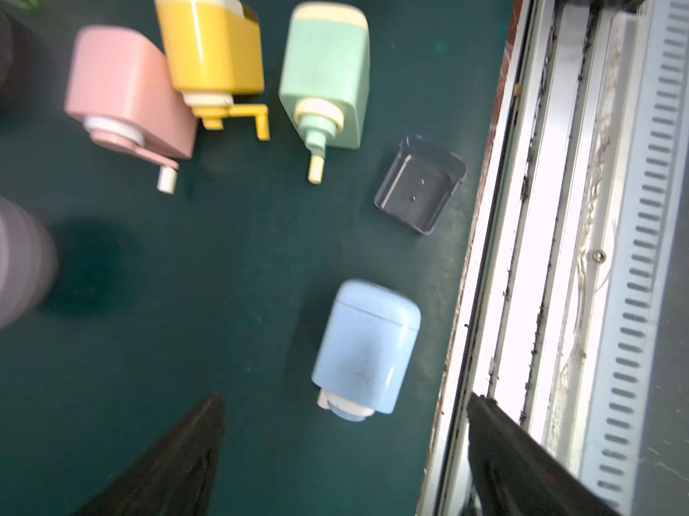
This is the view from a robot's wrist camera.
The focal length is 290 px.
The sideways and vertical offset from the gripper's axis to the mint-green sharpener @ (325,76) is 1.5 centimetres to the left and 9.8 centimetres up.
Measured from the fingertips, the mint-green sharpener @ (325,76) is 18.0 centimetres away.
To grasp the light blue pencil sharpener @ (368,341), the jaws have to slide right.
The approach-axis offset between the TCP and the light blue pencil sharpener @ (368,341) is 6.6 centimetres.
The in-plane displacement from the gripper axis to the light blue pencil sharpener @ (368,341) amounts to 1.1 centimetres to the right and 3.3 centimetres down.
